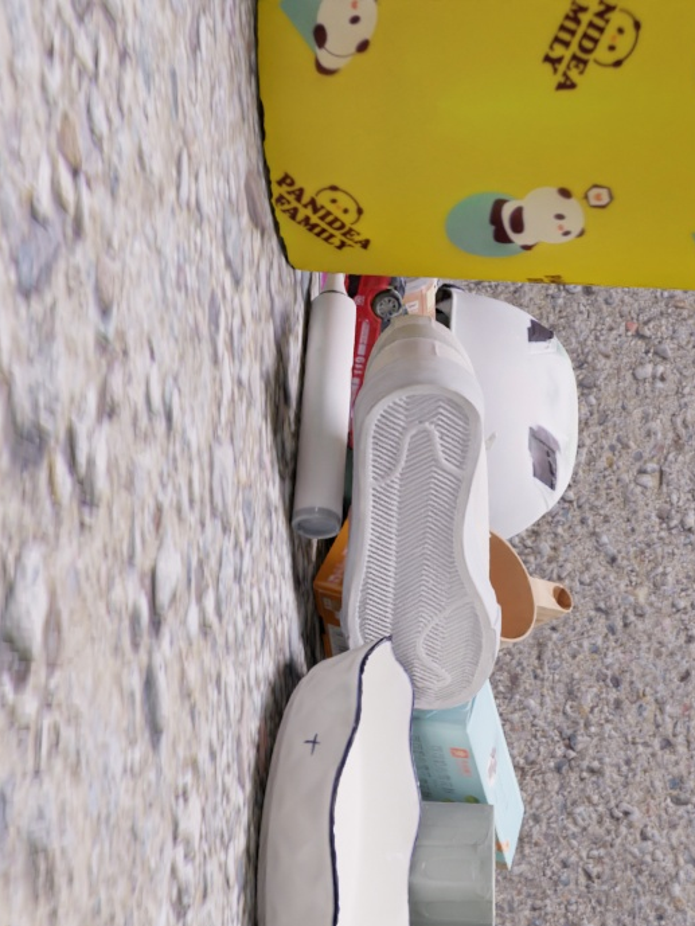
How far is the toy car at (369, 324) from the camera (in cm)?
77.4
